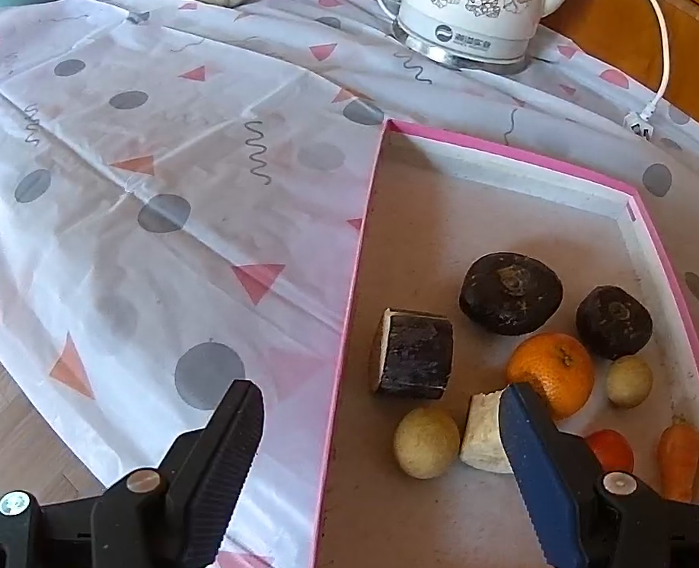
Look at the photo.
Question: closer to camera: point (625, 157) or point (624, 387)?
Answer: point (624, 387)

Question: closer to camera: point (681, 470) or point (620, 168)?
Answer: point (681, 470)

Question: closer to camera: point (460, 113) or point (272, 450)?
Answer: point (272, 450)

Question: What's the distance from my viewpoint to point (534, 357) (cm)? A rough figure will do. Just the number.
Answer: 18

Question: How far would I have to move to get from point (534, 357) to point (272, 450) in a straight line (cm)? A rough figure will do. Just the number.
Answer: 11

